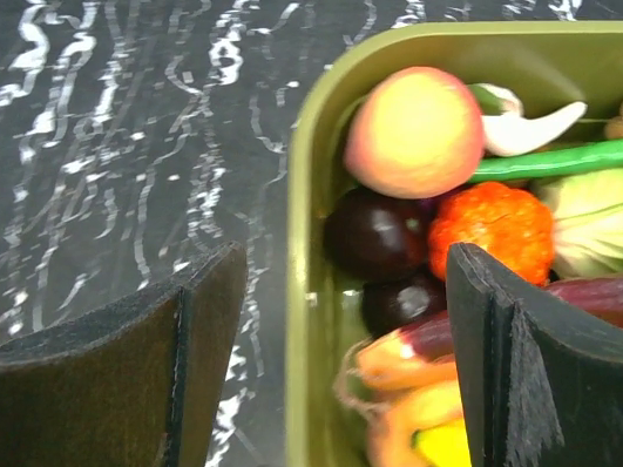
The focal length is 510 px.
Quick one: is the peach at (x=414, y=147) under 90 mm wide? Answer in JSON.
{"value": true}
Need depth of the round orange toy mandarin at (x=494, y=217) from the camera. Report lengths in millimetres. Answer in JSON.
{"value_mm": 296}
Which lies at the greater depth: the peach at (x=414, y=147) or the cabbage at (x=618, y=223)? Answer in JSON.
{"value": "cabbage"}
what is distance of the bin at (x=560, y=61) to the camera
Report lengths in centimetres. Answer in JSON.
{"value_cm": 29}
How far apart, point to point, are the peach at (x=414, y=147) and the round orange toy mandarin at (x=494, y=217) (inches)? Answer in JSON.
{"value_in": 3}
